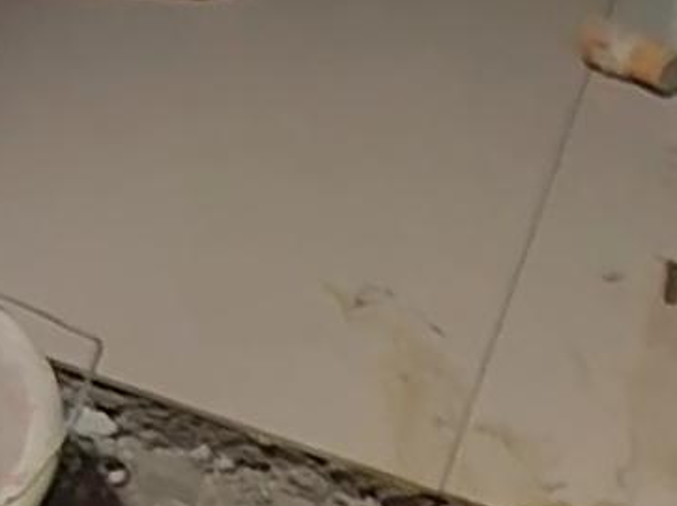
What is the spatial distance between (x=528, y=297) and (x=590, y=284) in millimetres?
55

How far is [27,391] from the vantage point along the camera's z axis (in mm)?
669

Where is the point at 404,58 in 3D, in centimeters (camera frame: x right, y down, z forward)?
(8.4, -25.0, 160.4)

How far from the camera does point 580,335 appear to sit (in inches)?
34.58

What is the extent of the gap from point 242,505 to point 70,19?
0.632m

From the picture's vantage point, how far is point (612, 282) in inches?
36.54

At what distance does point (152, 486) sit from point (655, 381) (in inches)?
13.98

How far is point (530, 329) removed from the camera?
0.877 m

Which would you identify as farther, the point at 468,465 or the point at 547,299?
the point at 547,299

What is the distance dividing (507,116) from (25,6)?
2.368 feet

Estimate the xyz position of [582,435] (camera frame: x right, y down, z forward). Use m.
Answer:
(0.160, 0.121, 0.811)

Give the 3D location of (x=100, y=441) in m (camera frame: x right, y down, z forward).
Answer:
(-0.167, 0.132, 0.837)

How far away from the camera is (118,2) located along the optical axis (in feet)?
4.021

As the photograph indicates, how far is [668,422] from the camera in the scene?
834mm

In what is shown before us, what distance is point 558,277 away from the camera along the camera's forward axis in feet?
2.981

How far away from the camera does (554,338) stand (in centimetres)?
87.1

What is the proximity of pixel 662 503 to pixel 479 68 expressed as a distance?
0.955 m

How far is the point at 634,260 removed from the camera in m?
0.950

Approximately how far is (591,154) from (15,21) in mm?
603
